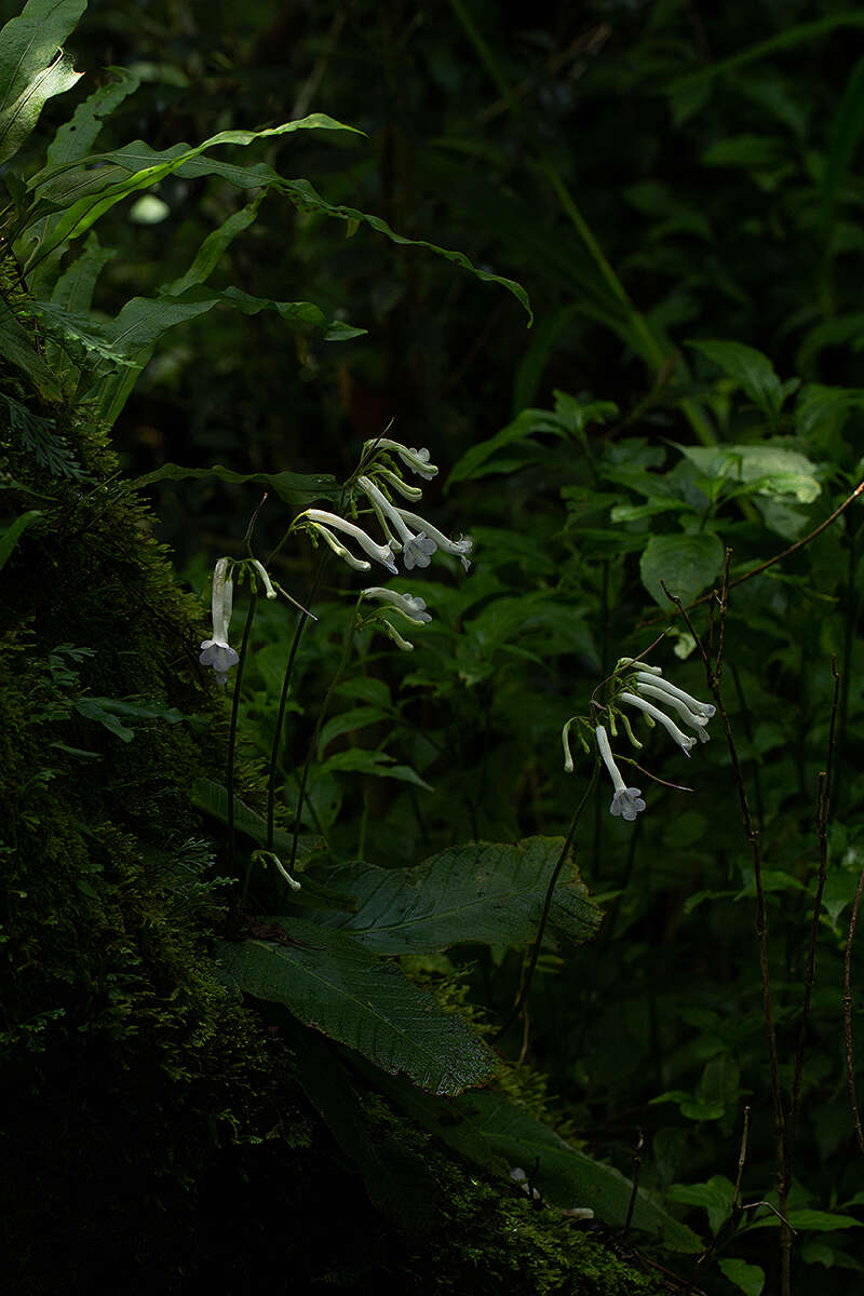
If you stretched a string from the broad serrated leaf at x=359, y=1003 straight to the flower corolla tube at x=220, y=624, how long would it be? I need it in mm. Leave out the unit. 140
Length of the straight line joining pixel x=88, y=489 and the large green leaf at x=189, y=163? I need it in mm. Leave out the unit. 129
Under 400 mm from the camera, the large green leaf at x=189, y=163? Nope
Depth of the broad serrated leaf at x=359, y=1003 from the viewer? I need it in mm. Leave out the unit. 585
